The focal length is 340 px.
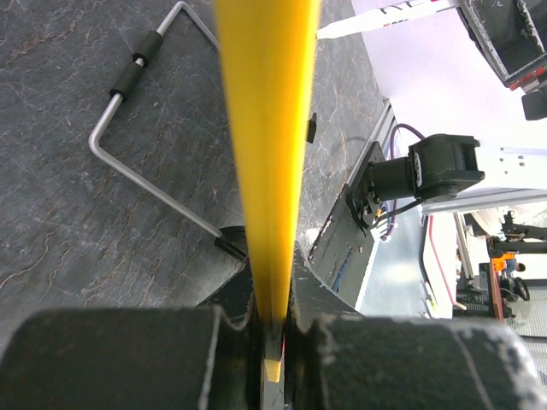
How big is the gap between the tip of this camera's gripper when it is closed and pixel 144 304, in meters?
0.097

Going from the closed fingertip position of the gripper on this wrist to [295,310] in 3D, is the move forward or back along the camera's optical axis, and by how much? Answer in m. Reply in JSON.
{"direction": "back", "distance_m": 0.074}

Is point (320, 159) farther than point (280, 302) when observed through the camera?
Yes

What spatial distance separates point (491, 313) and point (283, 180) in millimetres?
4165

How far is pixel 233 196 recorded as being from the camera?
0.898 ft

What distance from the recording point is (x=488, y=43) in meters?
0.205

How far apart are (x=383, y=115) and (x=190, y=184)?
564 mm

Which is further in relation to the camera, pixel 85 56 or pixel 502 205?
pixel 502 205

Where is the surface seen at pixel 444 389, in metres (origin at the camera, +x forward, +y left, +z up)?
(0.029, -0.014, -0.016)

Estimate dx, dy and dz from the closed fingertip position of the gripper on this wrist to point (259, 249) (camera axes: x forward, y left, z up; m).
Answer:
(-0.091, 0.001, 0.012)

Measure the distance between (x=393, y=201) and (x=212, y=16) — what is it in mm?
459

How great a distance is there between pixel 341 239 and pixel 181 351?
16.12 inches

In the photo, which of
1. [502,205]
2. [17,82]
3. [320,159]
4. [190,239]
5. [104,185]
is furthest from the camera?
[502,205]

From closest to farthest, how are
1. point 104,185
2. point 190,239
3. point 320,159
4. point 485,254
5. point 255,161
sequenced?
point 255,161
point 104,185
point 190,239
point 320,159
point 485,254

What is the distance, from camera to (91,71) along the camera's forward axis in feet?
0.618

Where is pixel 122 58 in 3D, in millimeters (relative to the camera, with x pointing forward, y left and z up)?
(206, 97, 92)

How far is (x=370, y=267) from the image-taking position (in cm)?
49.6

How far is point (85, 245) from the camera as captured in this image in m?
0.172

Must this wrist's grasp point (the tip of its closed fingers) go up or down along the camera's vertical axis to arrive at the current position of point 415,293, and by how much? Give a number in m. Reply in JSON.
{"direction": "down", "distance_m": 0.162}

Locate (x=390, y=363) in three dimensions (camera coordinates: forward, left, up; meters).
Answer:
(0.030, -0.010, -0.014)

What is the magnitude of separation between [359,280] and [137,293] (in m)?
0.329

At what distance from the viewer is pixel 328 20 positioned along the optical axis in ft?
1.702

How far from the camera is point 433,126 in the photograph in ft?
2.513

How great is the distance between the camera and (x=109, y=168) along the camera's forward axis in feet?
0.620

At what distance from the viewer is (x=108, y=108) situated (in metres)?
0.193

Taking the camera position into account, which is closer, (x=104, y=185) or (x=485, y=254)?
(x=104, y=185)

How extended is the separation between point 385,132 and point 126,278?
609 mm
